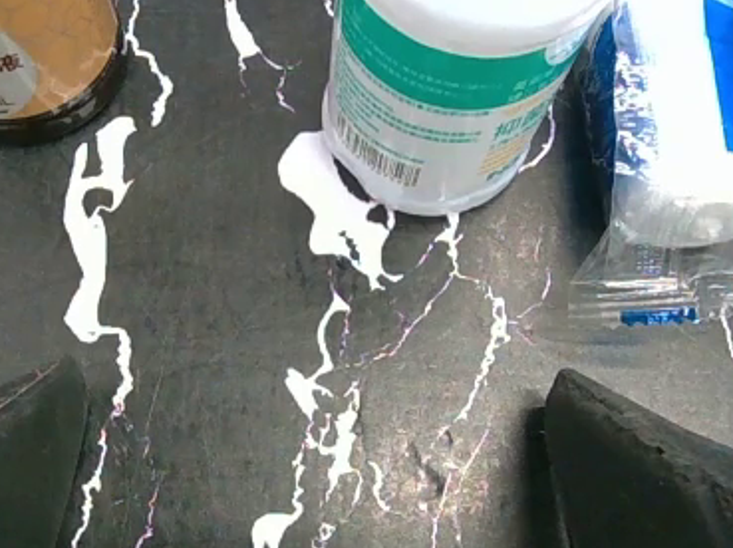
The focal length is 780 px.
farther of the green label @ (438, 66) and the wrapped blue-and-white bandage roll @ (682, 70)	wrapped blue-and-white bandage roll
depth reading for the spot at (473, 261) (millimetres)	166
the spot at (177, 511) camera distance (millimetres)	144
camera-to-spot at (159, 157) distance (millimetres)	170
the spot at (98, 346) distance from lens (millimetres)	154
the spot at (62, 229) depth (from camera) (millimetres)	163
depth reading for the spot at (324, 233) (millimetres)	166
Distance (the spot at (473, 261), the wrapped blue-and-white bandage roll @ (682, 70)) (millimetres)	54
